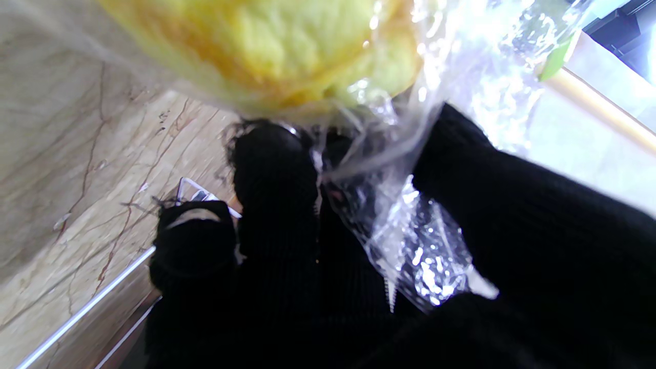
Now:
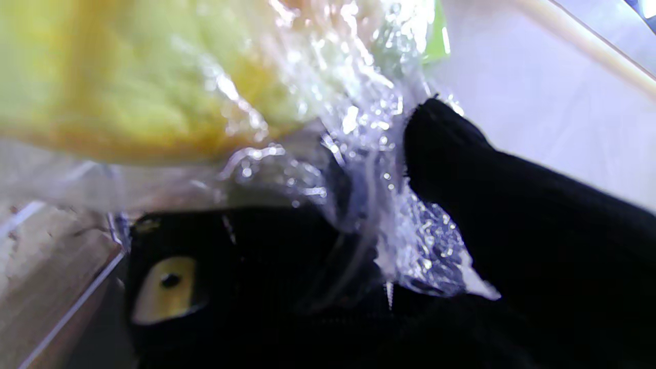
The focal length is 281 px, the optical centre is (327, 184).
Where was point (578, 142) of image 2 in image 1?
hidden
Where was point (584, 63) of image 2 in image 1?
[607, 134]
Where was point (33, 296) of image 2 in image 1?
[89, 332]
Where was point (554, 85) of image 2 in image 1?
[580, 154]
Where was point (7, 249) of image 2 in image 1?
[92, 289]
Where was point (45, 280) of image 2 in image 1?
[103, 316]
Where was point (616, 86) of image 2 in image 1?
[640, 157]
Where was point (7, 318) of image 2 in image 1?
[64, 353]
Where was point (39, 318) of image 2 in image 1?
[85, 353]
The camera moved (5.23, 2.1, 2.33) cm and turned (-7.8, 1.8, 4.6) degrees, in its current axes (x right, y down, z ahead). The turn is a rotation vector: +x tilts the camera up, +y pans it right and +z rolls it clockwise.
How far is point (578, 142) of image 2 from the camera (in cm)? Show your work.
In image 1: hidden, so can't triangulate
Estimated depth: about 67.9 cm
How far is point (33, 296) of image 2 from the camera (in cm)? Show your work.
In image 1: (89, 332)
Lens distortion: too large to triangulate
Estimated depth: about 28.4 cm
